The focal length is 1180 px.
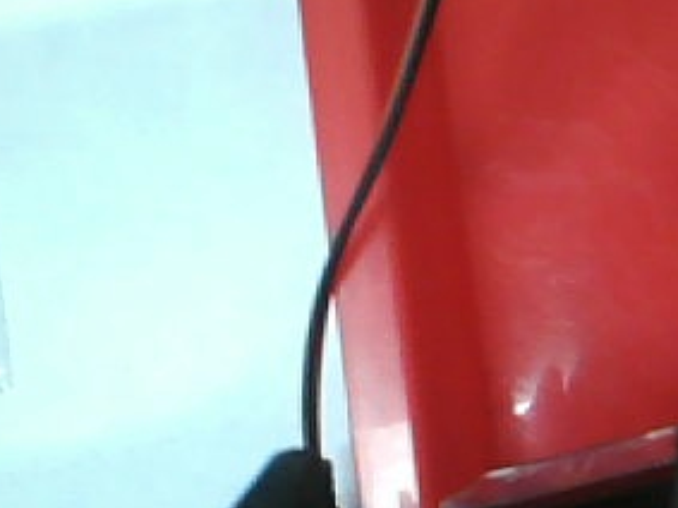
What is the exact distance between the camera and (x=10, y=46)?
11.23 inches

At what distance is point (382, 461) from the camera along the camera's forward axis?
8.62 inches

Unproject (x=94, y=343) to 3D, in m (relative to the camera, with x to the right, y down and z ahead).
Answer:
(-0.053, 0.020, 0.273)

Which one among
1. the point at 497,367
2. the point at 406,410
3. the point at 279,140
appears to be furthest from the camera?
the point at 279,140

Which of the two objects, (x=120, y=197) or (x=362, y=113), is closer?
(x=362, y=113)

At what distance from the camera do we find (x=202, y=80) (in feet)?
0.894

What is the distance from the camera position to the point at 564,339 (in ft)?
0.802

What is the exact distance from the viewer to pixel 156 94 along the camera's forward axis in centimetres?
27.5

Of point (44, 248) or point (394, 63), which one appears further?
point (44, 248)

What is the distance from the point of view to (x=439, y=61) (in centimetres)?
25.3

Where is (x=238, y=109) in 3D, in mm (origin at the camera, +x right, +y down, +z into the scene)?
(-22, -33, 270)

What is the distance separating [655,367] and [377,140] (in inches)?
2.94

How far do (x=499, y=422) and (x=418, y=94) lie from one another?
0.229ft

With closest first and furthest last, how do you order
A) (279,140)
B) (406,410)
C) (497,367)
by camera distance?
(406,410), (497,367), (279,140)

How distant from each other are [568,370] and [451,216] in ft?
0.133

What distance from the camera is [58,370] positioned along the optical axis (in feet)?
0.900

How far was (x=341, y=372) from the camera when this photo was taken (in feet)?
0.808

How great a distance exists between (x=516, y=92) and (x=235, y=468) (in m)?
0.101

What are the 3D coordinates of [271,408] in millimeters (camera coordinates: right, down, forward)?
(-14, 33, 261)

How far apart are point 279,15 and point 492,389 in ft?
0.319

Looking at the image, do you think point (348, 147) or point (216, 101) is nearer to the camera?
point (348, 147)

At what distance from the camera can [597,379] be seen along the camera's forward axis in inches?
9.52

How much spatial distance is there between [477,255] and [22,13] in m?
0.122
